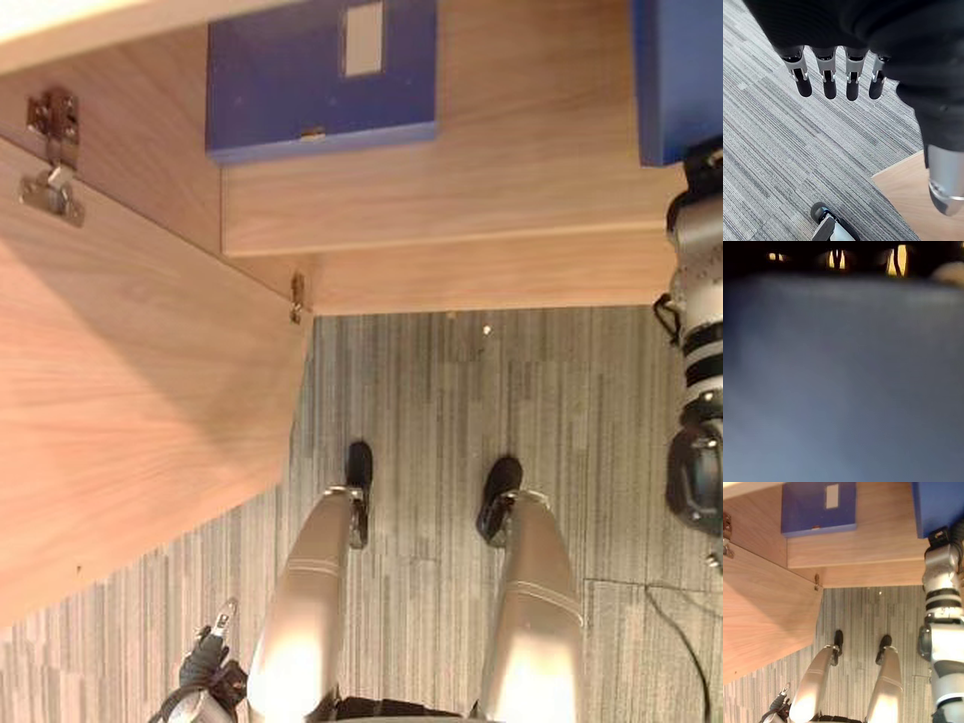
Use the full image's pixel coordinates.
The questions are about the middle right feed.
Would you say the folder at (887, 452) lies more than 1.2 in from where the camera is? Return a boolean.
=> true
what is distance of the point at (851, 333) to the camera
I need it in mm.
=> 66 mm
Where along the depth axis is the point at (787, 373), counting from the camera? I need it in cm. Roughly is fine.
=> 7 cm
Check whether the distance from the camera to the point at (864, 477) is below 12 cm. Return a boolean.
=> true
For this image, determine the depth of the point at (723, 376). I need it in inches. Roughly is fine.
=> 3 in
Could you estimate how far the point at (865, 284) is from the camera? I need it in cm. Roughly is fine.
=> 7 cm
